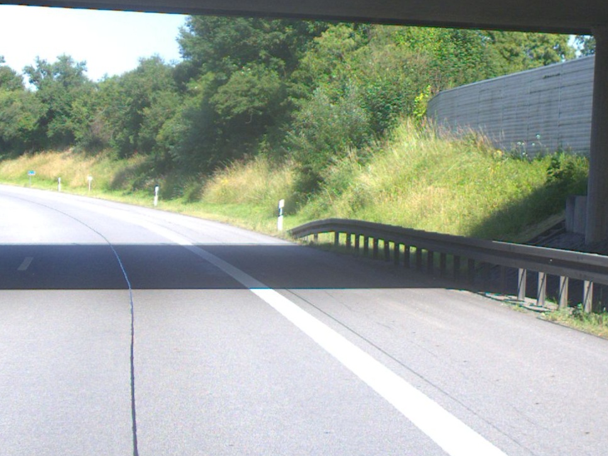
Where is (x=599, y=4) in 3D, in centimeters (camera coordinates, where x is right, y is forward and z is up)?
(521, 3830, 391)

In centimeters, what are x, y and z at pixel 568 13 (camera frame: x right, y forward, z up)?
(488, 3994, 392)

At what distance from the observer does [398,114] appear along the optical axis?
7970 centimetres

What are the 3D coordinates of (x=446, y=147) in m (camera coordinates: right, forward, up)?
(4.79, 72.46, 2.68)

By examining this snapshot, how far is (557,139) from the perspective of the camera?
5956 cm

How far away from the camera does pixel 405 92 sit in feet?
260

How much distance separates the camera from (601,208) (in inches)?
1734

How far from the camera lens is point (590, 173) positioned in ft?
161

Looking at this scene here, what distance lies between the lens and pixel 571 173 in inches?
1908

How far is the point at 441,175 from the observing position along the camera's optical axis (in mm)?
66632

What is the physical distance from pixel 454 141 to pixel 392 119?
25.9 feet

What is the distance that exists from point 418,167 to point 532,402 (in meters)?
57.9

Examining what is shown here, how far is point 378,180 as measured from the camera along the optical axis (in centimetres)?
7407

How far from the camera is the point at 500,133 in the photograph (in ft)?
223
